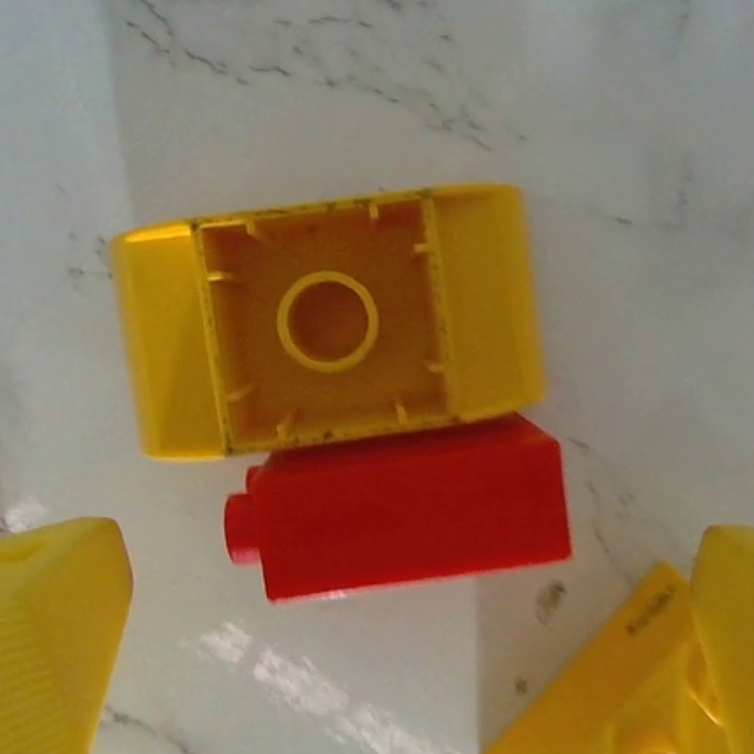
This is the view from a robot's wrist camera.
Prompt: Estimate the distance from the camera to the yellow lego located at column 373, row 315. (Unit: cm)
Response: The camera is 9.3 cm from the yellow lego located at column 373, row 315.

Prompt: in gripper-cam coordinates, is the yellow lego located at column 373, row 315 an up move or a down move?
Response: Up, in the image.

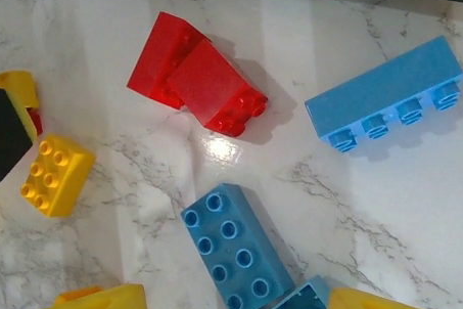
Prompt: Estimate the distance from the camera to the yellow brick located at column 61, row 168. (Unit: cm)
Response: The camera is 26.3 cm from the yellow brick located at column 61, row 168.

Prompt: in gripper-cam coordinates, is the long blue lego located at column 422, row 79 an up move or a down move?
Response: Up, in the image.

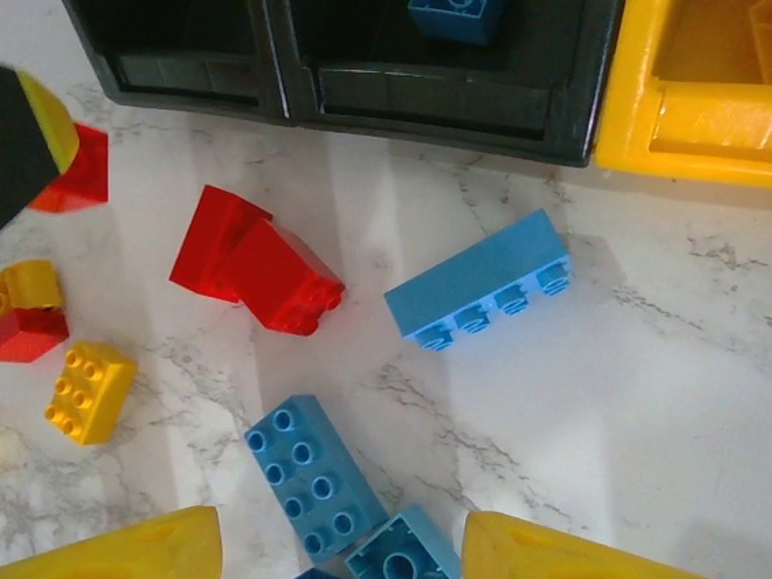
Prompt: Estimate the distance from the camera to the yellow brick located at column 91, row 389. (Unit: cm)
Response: The camera is 28.0 cm from the yellow brick located at column 91, row 389.

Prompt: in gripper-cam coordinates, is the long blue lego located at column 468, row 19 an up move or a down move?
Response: Up, in the image.

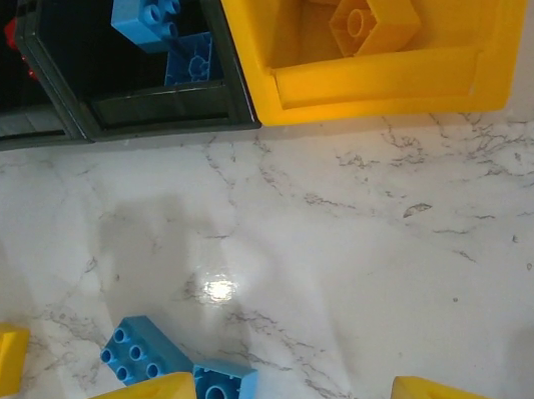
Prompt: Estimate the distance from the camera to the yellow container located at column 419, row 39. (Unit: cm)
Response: The camera is 21.5 cm from the yellow container located at column 419, row 39.

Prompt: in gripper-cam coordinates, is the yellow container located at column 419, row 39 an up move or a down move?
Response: Up, in the image.

